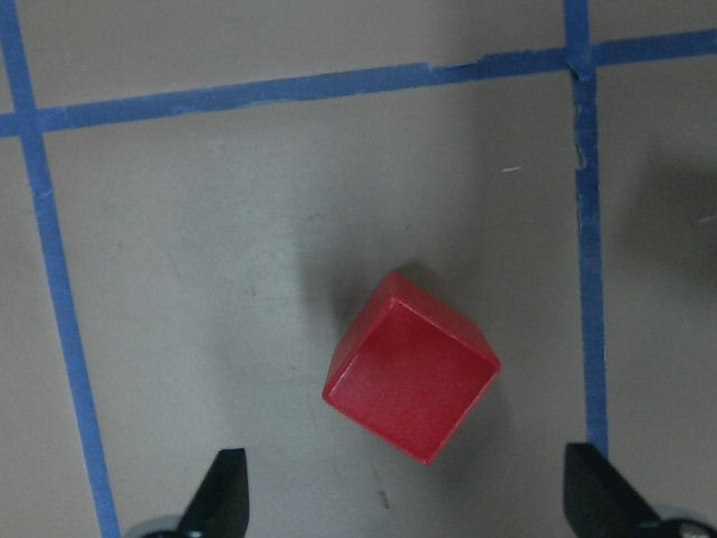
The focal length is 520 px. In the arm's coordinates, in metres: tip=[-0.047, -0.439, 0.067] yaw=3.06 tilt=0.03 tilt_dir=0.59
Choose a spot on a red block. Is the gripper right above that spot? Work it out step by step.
Red block: pixel (411, 367)
Going straight down, the gripper lands at: (398, 416)
Offset right in the picture: about 0.006 m
Offset up in the picture: about 0.019 m
Picture right, in the arm's axes = (cos(yaw), sin(yaw)) = (cos(3.06), sin(3.06)) = (-0.997, 0.082)
Picture up, in the arm's axes = (-sin(yaw), cos(yaw)) = (-0.082, -0.997)
Move = offset right * picture right + offset up * picture up = 0.006 * (-0.997, 0.082) + 0.019 * (-0.082, -0.997) = (-0.008, -0.018) m
Target = tip + move = (-0.047, -0.439) + (-0.008, -0.018) = (-0.055, -0.457) m
Length of the move = sqrt((-0.008)^2 + (-0.018)^2) = 0.01970 m
Lined up (within 0.02 m)? 0.01970 < 0.02, so yes
